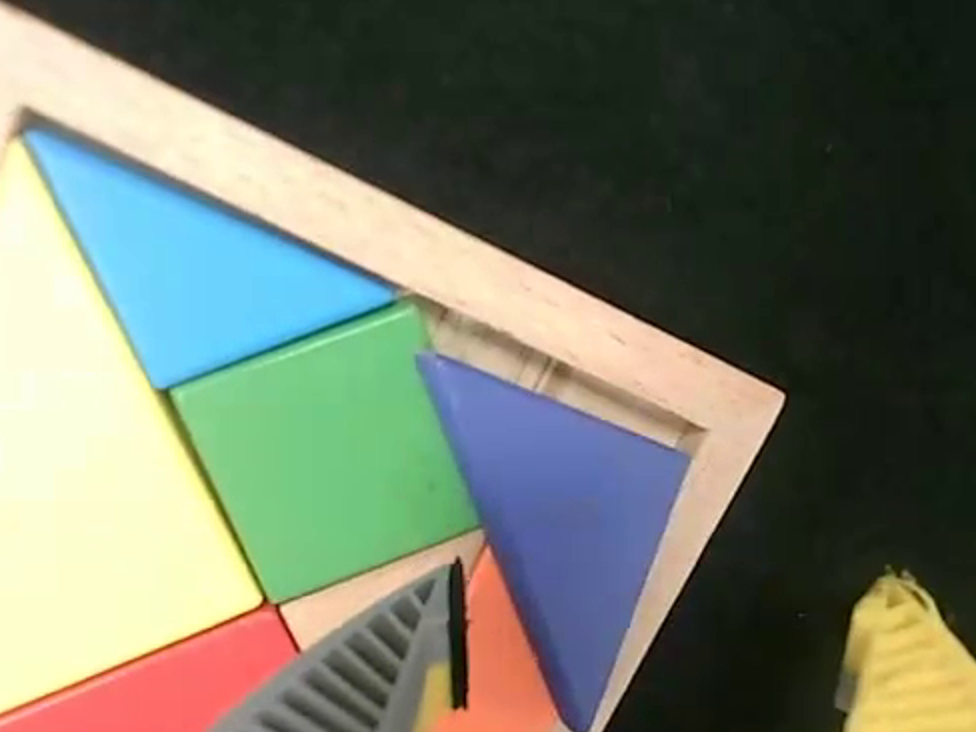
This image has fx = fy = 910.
Query: After spinning the image a half circle, would the green square lie right or left of centre?
Result: right
Query: In standard image pixel coordinates, would the check x(the green square) < x(the yellow large triangle @ (x=35, y=471)) pass?
Result: no
Query: If something were placed exactly halfway between the light blue triangle @ (x=197, y=269) and the dark blue triangle @ (x=565, y=517), would it appear to the right of the light blue triangle @ (x=197, y=269)?
Result: yes
Query: Split the photo with one vertical cut so the dark blue triangle @ (x=565, y=517) and the light blue triangle @ (x=197, y=269) land in different parts: is the light blue triangle @ (x=197, y=269) in the left or right part?
Result: left
Query: If the robot collected items in top-down order as shown in the photo, which of the dark blue triangle @ (x=565, y=517) or the light blue triangle @ (x=197, y=269) would be collected later?
Result: the dark blue triangle
